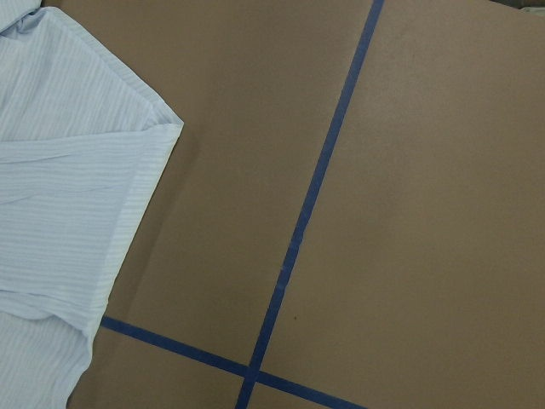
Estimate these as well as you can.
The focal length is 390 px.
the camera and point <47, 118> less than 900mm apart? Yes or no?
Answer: yes
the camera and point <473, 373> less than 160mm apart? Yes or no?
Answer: no
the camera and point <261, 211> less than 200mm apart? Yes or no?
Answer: no
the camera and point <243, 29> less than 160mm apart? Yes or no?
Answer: no
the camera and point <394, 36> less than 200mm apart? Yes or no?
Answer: no
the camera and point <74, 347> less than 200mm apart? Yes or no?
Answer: no
